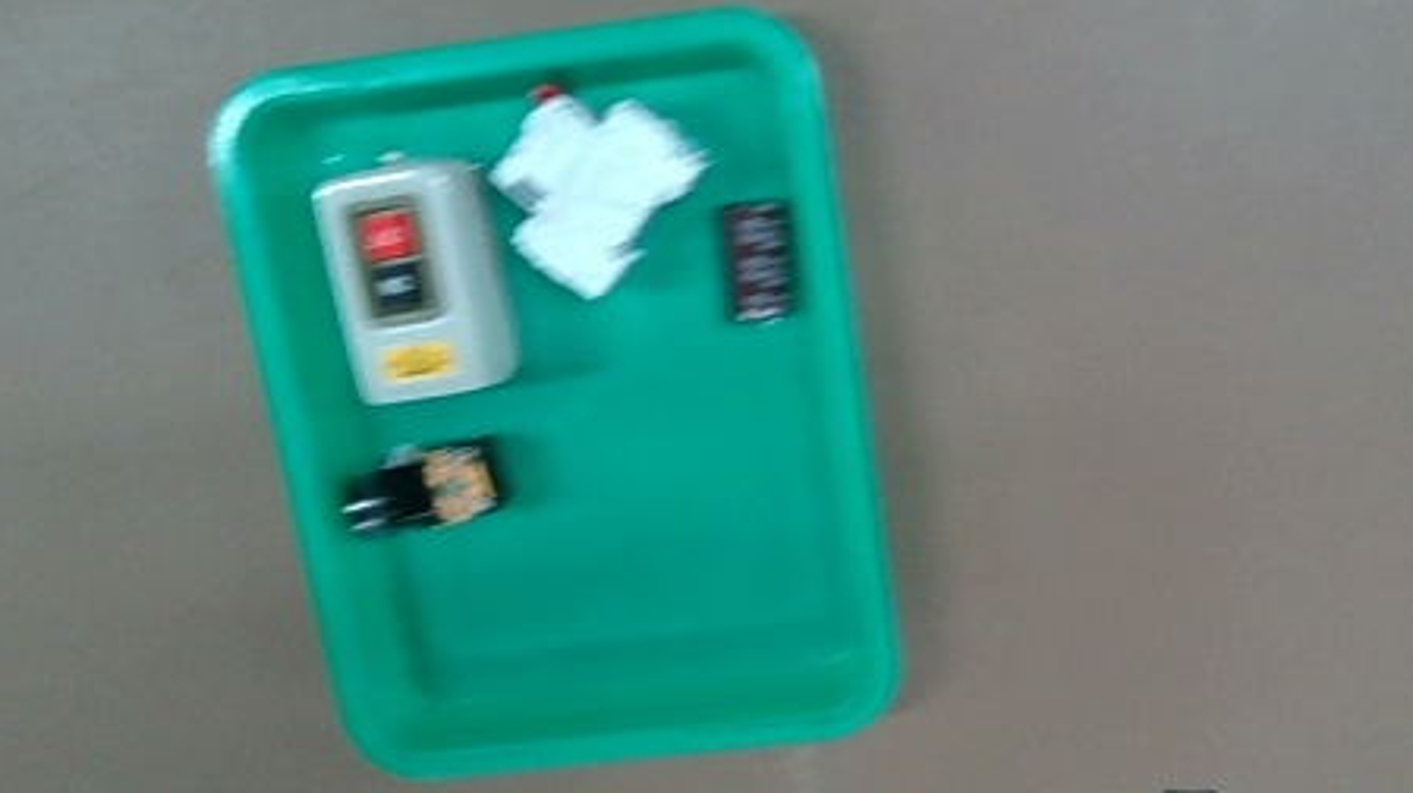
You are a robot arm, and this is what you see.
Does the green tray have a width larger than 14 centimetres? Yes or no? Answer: Yes
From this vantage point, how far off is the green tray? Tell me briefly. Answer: It's about 58.7 centimetres away.
